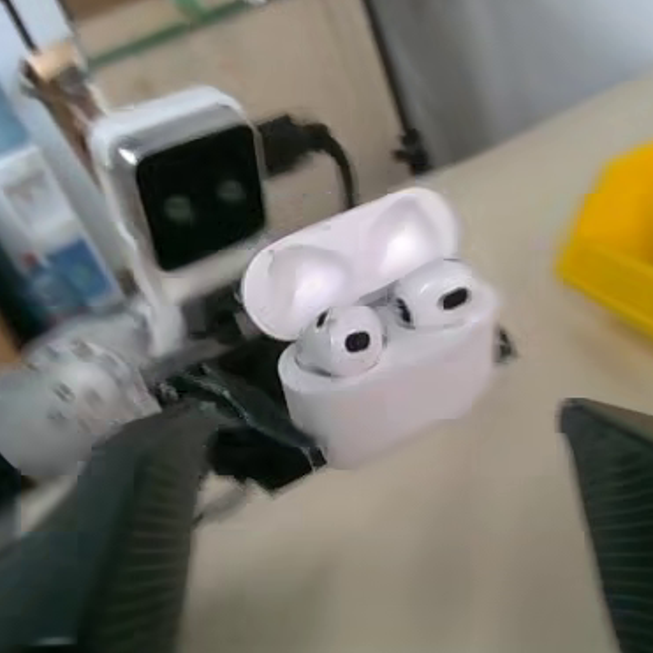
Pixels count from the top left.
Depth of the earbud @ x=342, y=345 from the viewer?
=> Close to 14.7 cm.
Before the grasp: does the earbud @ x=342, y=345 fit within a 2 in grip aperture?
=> Yes
